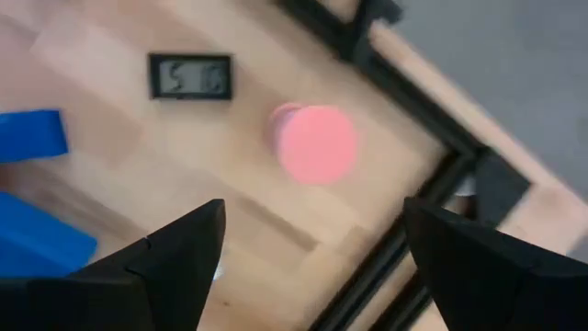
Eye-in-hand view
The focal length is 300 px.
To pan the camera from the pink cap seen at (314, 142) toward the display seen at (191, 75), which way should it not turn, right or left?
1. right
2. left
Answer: 1
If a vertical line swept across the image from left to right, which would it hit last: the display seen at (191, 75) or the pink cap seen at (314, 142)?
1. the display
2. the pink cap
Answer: 2
